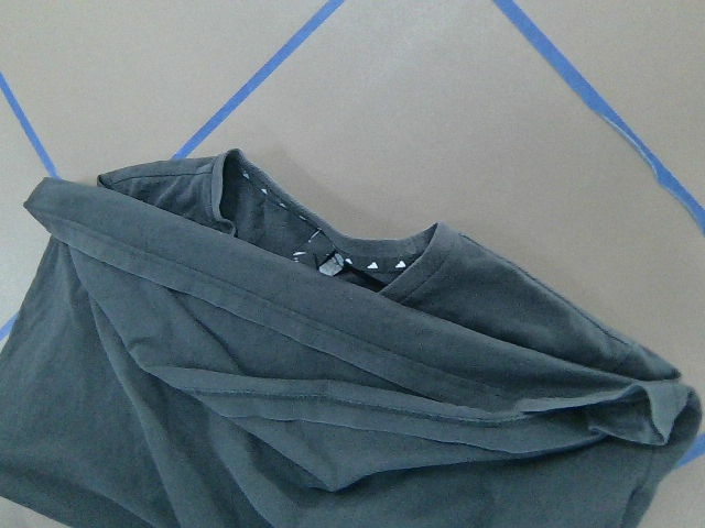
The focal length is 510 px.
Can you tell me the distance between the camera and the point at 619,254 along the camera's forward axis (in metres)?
0.324

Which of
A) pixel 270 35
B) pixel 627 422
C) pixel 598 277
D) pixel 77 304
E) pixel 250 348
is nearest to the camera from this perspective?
pixel 627 422

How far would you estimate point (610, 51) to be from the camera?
32.9cm

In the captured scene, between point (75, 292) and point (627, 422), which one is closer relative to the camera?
point (627, 422)

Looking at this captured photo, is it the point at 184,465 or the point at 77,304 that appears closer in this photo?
the point at 184,465

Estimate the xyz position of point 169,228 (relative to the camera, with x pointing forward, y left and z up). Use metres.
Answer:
(0.386, 0.140, 0.026)

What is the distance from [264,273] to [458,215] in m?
0.145

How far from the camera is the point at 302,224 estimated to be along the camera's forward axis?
387 mm

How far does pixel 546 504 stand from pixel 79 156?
0.480 m

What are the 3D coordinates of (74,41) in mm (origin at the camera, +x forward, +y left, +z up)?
(490, 270, 214)

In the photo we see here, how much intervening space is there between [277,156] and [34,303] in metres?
0.268

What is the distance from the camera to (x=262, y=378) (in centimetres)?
36.0

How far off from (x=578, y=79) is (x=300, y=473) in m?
0.326

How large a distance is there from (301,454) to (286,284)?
0.118 m

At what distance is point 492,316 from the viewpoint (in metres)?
0.329

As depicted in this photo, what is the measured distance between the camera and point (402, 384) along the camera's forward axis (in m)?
0.331

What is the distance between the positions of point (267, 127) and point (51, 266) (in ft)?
0.789

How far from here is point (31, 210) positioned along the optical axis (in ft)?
1.371

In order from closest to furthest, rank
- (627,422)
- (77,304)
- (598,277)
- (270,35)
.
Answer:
(627,422) → (598,277) → (270,35) → (77,304)

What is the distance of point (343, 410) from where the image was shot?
34.1 centimetres

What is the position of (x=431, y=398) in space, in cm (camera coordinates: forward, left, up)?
(32.9, -5.0, -8.8)

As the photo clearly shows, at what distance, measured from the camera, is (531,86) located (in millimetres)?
345
